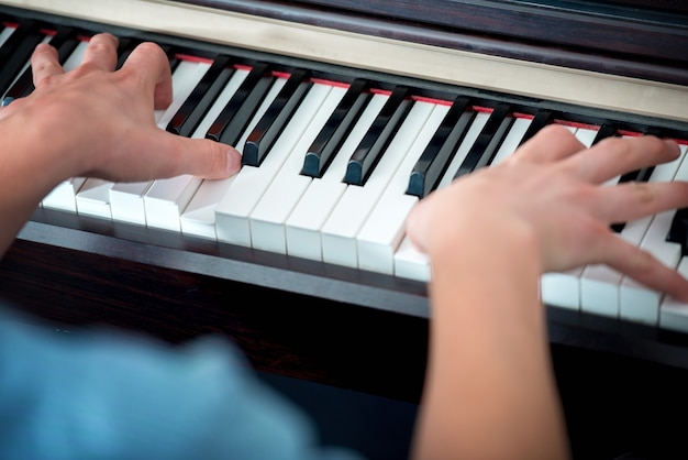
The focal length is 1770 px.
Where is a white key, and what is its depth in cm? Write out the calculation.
Location: (611, 278)
Opposite edges: (589, 311), (684, 149)
Size in the image = √((684 − 589)² + (311 − 149)²) = 188 px
Real size ≈ 11.9 cm
Distance from the camera = focal length × real size ÷ size in the image = 1770 × 11.9 ÷ 188 = 112.0 cm
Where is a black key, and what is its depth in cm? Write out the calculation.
Location: (440, 149)
Opposite edges: (414, 195), (467, 98)
Size in the image = √((467 − 414)² + (195 − 98)²) = 111 px
Real size ≈ 7.6 cm
Distance from the camera = focal length × real size ÷ size in the image = 1770 × 7.6 ÷ 111 = 121.2 cm
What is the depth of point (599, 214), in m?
1.08
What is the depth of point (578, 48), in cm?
123.5
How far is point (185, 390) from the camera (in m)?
1.14
